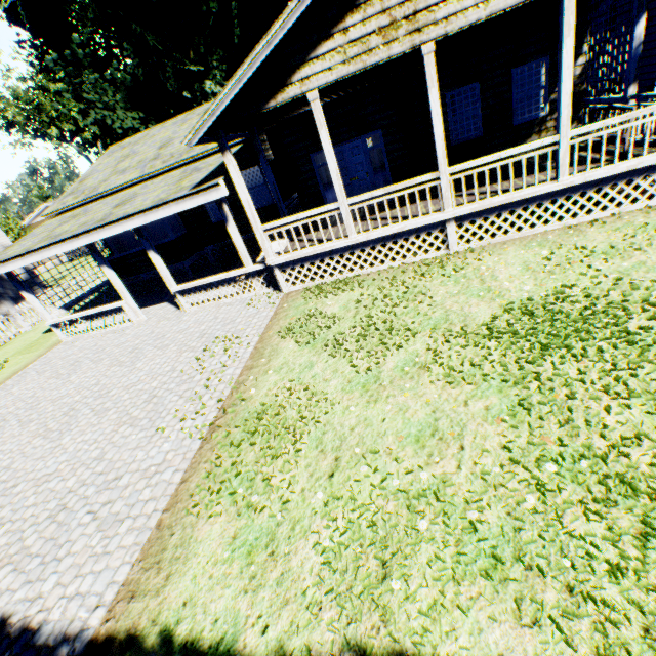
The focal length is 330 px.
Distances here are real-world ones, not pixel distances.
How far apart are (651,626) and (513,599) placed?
2.86 ft

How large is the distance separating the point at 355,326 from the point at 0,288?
26600 mm

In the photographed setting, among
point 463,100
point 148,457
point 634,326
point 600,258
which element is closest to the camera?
point 634,326

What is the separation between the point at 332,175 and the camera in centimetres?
814

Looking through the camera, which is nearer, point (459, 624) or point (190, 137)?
point (459, 624)

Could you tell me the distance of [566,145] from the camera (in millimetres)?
7156

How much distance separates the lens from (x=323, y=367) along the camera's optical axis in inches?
246

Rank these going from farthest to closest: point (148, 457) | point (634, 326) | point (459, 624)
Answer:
point (148, 457), point (634, 326), point (459, 624)

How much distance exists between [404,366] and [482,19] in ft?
22.3

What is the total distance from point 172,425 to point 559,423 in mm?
6121

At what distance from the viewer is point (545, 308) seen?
18.4 ft

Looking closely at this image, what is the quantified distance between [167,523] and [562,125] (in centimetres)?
1026

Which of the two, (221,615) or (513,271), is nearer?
(221,615)

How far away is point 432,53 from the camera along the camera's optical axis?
6.66 metres

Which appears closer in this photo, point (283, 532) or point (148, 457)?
point (283, 532)

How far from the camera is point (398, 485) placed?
12.5ft

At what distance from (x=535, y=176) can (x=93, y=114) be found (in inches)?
1470

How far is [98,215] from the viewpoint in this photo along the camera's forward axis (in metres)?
10.9

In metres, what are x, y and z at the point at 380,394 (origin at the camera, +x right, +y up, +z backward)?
(0.83, -1.04, -5.16)

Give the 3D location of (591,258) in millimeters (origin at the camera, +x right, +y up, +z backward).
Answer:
(5237, 1373, -6508)

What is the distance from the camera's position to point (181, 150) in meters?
12.8

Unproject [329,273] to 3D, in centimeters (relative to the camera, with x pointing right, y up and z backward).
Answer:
(5, 174, -1042)

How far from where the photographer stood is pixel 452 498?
351 cm
